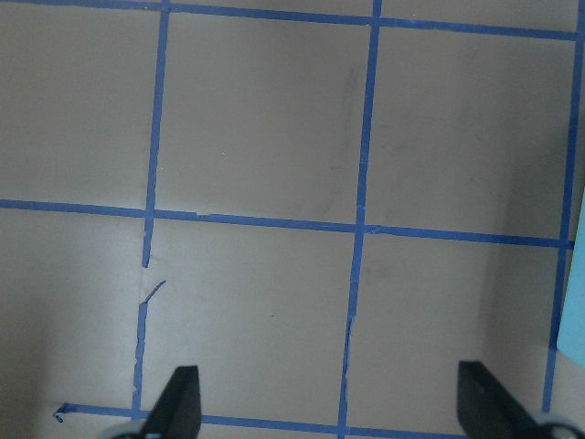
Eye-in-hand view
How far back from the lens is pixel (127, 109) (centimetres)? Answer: 49.6 centimetres.
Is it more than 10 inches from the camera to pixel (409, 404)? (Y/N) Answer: Y.
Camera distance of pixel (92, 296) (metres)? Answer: 0.503 metres.
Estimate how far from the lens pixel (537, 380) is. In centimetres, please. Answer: 49.8 centimetres.
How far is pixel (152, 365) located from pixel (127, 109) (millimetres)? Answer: 303 millimetres.
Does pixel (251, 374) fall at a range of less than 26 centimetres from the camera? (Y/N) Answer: N.
